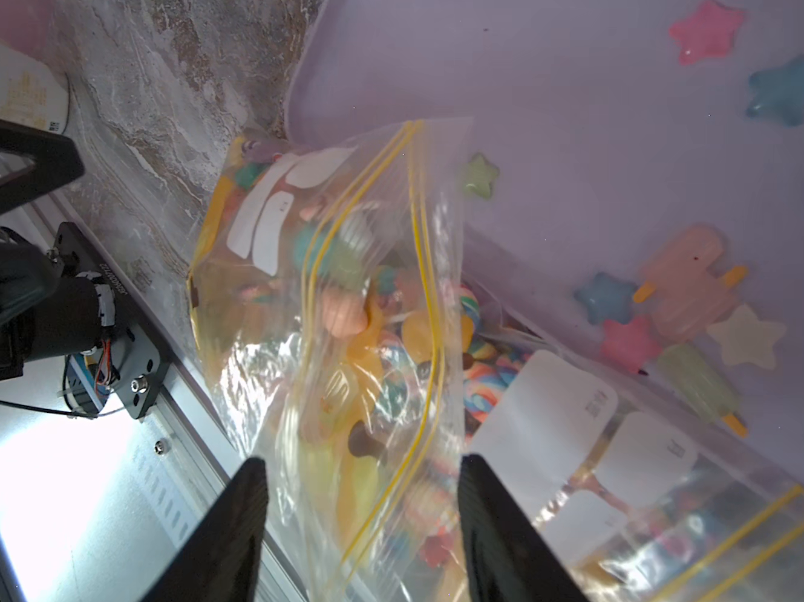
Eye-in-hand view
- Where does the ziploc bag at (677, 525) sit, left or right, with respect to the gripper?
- Right!
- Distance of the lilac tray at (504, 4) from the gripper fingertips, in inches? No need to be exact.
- It measures 8 in.
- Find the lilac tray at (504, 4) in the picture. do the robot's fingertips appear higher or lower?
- The robot's fingertips are lower in the picture.
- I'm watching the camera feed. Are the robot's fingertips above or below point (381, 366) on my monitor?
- The robot's fingertips appear below point (381, 366) in the camera image.
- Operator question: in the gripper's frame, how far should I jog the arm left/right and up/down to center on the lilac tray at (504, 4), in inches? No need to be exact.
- Go 3 in to the right and 4 in up.
